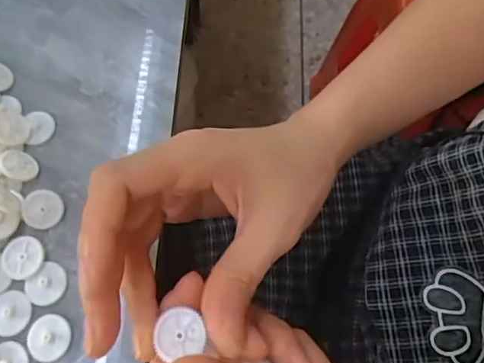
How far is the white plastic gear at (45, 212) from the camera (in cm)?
28.4
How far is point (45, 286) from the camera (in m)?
0.265
